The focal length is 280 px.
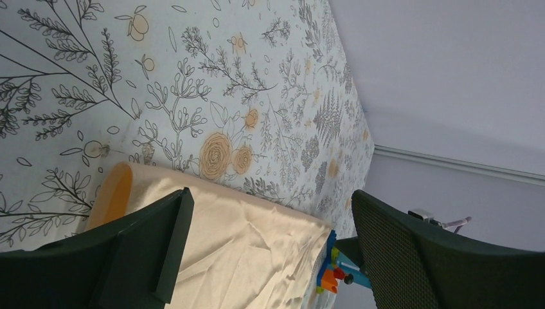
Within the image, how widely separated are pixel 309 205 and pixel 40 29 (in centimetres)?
41.0

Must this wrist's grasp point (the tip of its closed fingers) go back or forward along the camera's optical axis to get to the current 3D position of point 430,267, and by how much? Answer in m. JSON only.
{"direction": "back", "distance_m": 0.077}

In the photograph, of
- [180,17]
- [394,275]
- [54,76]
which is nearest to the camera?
[394,275]

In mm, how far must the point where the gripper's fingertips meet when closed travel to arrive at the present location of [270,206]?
170

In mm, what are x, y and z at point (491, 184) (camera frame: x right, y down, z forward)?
(709, 88, 890)

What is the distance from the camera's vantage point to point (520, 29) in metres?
0.32

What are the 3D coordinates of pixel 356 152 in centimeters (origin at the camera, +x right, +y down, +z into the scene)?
(21.8, -1.2, 73.1)

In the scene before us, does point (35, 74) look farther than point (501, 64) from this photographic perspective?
No

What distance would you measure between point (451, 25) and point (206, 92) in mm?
326

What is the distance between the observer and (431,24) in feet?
1.15

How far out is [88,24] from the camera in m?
0.12

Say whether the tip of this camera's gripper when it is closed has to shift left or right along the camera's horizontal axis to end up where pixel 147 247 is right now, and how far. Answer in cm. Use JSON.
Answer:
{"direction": "left", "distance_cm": 4.3}

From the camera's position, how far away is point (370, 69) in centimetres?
50.2

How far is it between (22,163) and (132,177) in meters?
0.05

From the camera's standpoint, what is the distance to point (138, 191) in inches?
5.99

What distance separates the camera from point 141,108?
6.12 inches

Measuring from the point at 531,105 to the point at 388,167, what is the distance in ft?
1.88

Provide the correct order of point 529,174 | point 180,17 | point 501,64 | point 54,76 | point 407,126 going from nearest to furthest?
1. point 54,76
2. point 180,17
3. point 501,64
4. point 407,126
5. point 529,174

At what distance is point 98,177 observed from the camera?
5.60 inches

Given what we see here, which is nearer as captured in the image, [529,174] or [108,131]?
[108,131]

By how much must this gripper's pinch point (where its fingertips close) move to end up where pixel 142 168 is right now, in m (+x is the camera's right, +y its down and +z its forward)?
(-0.072, -0.012, 0.006)

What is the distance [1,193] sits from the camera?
0.359 feet

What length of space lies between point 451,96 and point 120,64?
1.851 ft

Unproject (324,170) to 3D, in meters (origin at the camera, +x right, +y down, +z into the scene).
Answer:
(0.093, 0.024, 0.506)

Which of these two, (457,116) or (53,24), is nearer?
(53,24)

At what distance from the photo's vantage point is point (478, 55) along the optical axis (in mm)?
380

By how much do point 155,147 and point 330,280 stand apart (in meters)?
0.59
